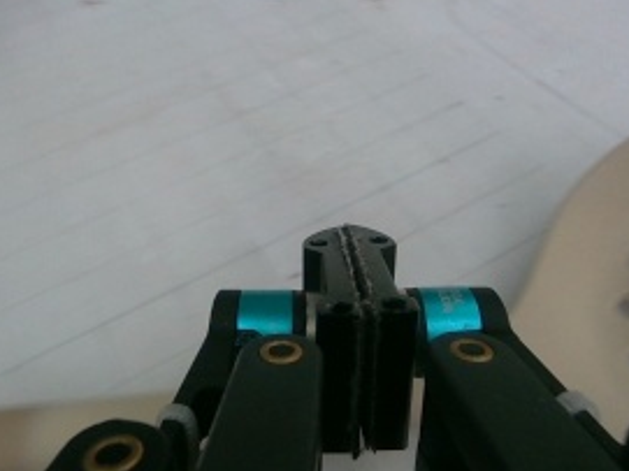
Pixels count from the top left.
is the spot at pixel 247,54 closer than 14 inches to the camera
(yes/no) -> Yes
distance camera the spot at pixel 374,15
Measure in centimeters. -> 21.9 centimeters
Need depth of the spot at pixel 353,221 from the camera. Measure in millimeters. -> 152 millimeters
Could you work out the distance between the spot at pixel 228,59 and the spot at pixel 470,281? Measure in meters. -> 0.130 meters
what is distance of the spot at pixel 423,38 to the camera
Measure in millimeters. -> 208 millimeters
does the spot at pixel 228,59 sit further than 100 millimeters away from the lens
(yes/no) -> Yes
